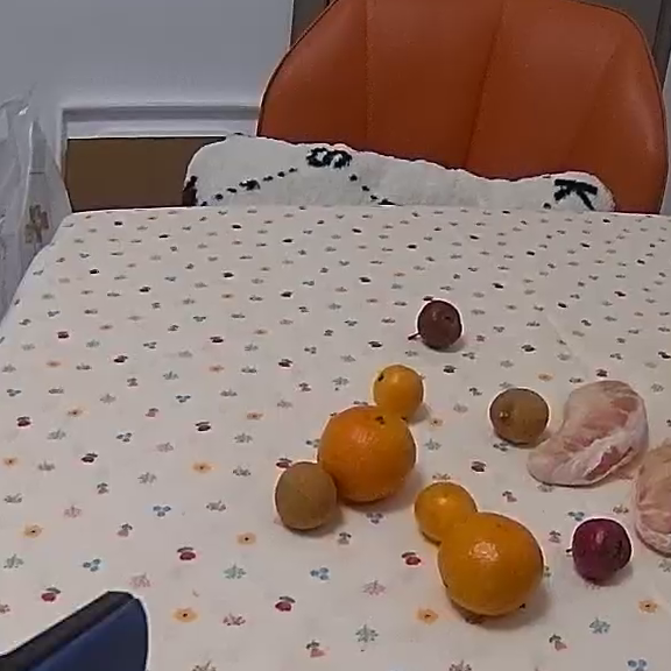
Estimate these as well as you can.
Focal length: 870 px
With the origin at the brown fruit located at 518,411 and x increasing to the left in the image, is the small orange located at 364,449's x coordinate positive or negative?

Positive

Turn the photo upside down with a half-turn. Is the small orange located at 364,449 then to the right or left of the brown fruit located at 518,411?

Right

